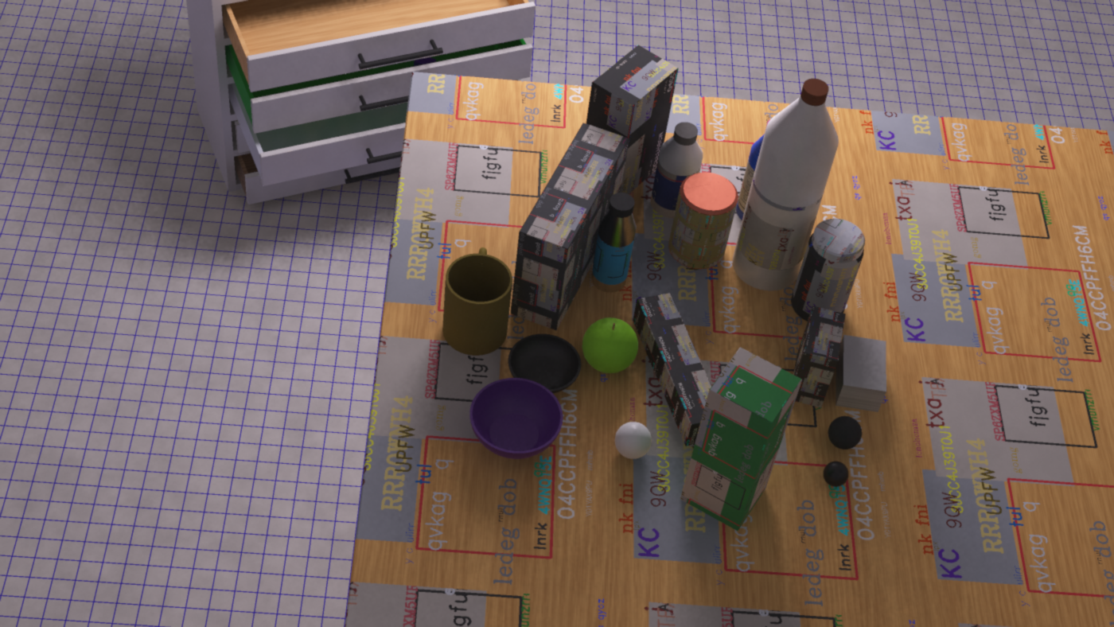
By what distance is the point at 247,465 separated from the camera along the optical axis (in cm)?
295.3

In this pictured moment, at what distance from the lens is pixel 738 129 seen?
2.310m

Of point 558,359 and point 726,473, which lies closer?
point 726,473

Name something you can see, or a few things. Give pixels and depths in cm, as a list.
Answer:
- bottle (786, 191): 198.3 cm
- jar (828, 267): 200.3 cm

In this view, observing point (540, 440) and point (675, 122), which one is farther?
point (675, 122)

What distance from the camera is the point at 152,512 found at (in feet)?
9.429

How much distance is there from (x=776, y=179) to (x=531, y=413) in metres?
0.404

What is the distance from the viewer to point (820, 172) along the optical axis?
6.447 feet

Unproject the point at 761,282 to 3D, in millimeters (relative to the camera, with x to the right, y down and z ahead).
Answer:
(261, -40, 2110)

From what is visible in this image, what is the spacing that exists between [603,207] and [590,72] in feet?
5.591

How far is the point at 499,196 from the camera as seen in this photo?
2.184 meters

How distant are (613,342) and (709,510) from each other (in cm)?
23.3

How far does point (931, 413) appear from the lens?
201.6 centimetres

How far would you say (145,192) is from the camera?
335.4 centimetres

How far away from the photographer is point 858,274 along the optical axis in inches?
84.77

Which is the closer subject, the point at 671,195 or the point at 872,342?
the point at 872,342

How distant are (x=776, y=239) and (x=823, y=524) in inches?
14.48

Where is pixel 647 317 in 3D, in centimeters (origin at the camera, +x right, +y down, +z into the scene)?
(11.0, 0.4, 201.6)
